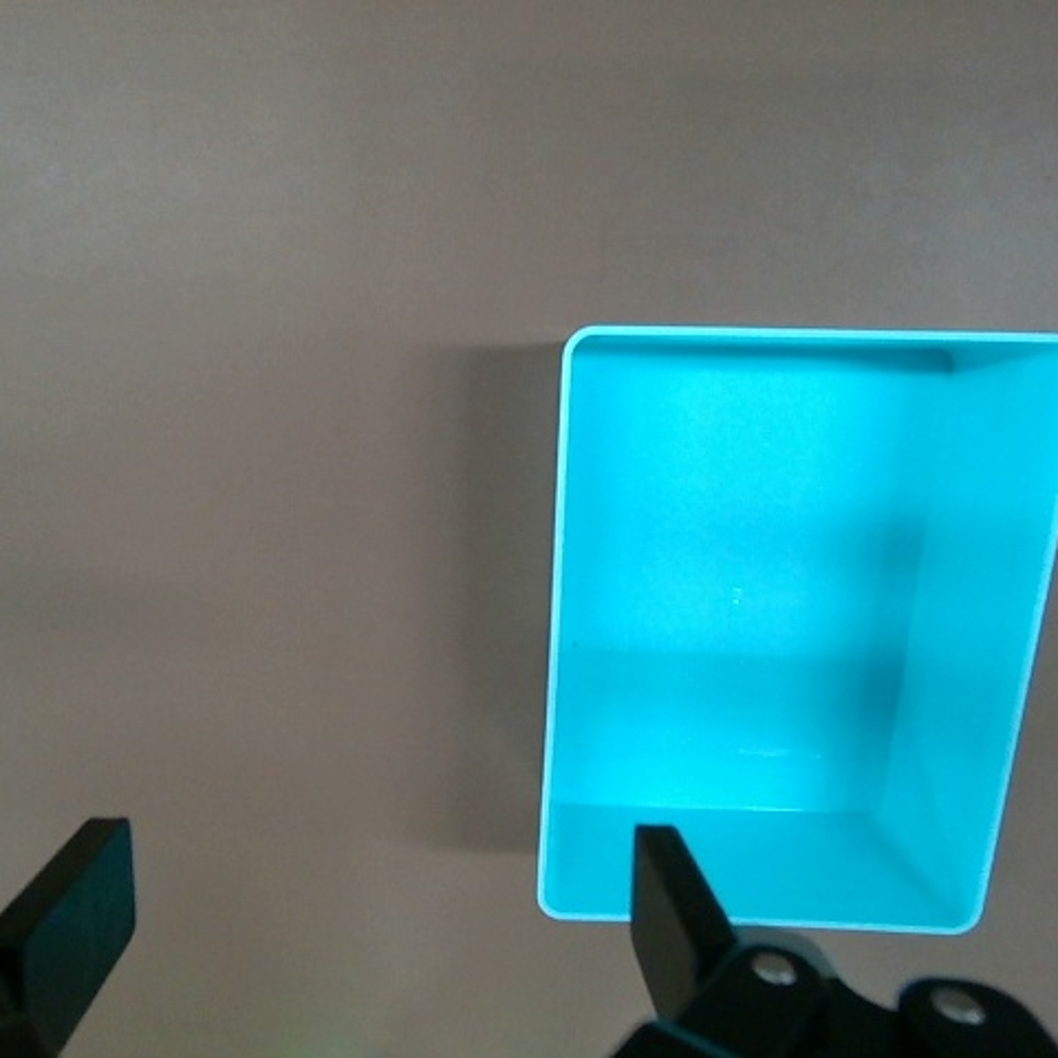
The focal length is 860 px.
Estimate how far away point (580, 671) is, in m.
0.535
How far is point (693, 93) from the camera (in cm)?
46.1
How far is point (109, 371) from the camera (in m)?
0.512
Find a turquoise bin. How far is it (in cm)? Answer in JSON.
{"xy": [805, 534], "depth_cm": 50.6}
